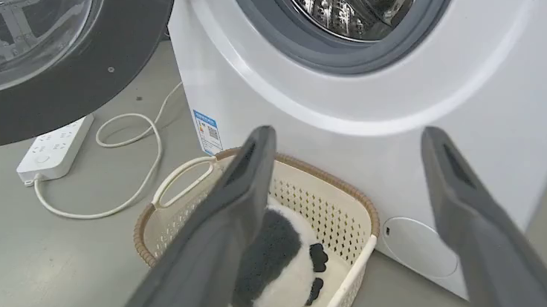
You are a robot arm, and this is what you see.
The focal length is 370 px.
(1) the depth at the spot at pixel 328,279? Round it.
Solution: about 0.55 m
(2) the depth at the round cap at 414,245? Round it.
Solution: about 0.51 m
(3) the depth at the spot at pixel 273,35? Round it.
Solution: about 0.51 m
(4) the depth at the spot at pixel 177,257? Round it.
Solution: about 0.08 m
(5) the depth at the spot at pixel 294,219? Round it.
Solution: about 0.54 m
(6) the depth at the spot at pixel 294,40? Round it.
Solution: about 0.49 m
